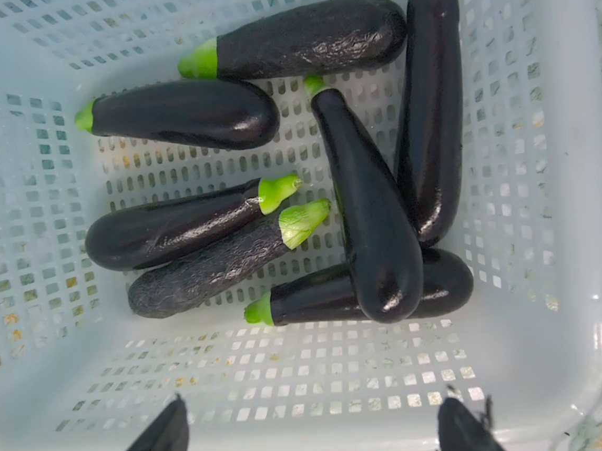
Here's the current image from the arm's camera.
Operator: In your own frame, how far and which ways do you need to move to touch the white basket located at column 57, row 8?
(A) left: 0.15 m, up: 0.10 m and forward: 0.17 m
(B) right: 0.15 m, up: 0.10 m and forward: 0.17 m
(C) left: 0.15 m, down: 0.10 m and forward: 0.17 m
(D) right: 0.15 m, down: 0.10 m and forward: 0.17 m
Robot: A
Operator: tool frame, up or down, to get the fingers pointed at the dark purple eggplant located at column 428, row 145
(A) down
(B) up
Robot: B
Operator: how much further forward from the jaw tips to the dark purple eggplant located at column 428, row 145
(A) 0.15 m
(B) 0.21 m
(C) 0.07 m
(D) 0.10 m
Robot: A
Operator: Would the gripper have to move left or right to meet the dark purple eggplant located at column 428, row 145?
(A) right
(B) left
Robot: A
